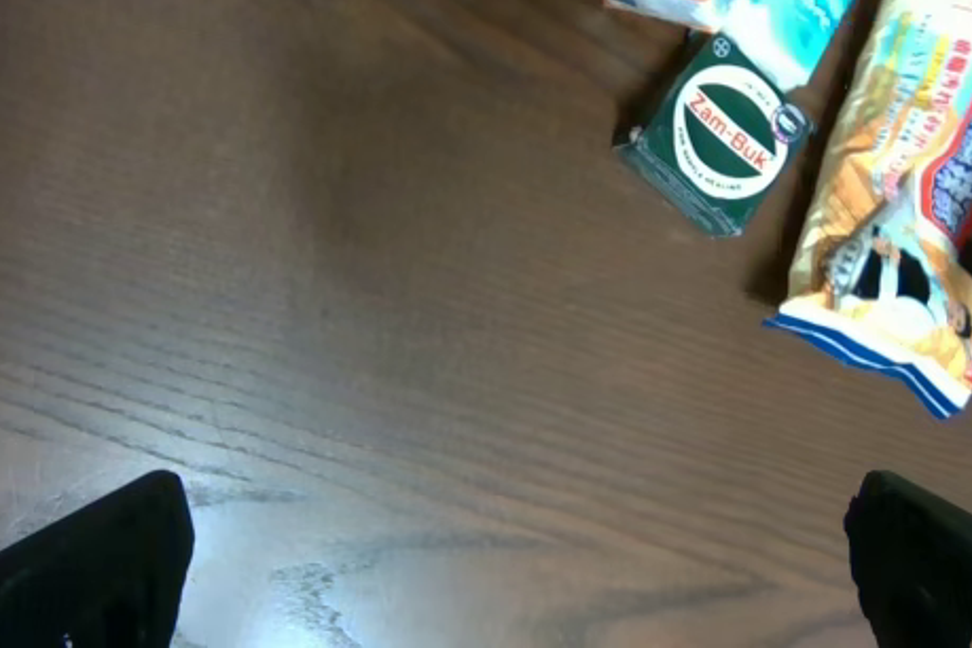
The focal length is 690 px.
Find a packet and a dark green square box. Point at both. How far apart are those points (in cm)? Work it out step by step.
Packet: pixel (954, 130), depth ≈ 30.1 cm
Dark green square box: pixel (712, 147), depth ≈ 28.4 cm
Offset in the image plane ≈ 11.3 cm
Depth offset = 30.1 − 28.4 = 1.7 cm
Straight-line distance = √(offset in the image plane² + depth offset²) = √(11.3² + 1.7²) = 11.4 cm
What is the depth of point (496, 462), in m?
0.28
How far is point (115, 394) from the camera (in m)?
0.25
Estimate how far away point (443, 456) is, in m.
0.28
